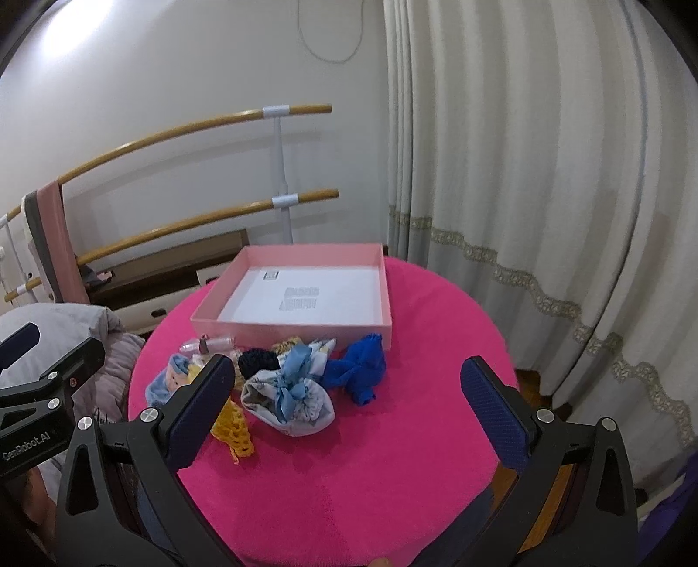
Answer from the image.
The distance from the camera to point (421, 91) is 1171 mm.
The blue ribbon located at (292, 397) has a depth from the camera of 244 mm.
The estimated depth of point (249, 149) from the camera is 1449 mm.
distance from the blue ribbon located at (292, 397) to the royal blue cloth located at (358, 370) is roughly 86 mm
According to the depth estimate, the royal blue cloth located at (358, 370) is 296 mm from the camera.
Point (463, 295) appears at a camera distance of 464 mm.
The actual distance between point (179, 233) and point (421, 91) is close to 1706 mm.
